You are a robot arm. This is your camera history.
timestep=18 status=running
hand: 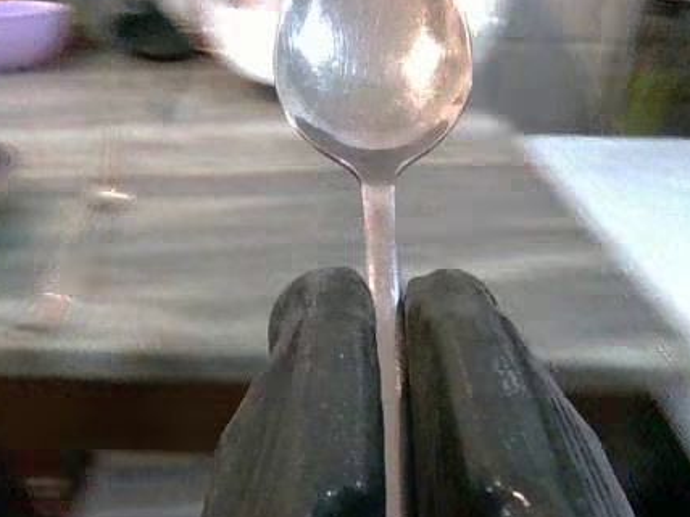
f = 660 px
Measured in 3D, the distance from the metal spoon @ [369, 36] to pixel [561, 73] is 89 centimetres.
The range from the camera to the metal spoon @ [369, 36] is 13 centimetres.
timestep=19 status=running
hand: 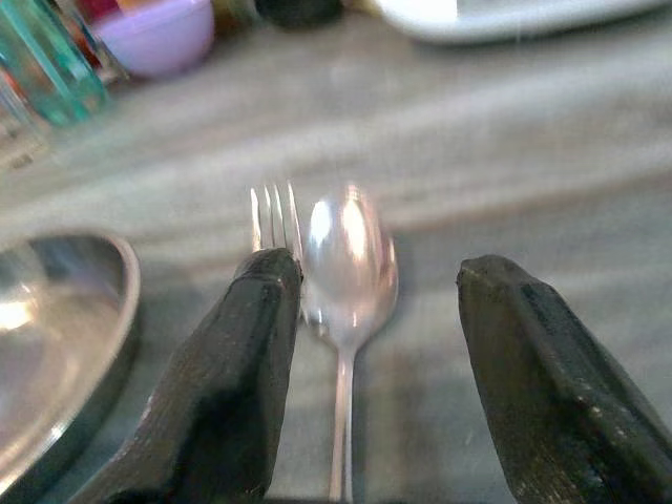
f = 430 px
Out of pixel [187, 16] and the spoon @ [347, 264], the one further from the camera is pixel [187, 16].
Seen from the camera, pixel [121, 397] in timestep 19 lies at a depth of 15 centimetres.
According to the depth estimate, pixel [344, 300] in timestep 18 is 9 centimetres from the camera.
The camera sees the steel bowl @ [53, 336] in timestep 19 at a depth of 17 centimetres.
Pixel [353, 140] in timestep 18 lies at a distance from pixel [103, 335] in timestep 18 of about 19 centimetres.
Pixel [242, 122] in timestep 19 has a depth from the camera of 32 centimetres.
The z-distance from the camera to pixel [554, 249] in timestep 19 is 15 centimetres.
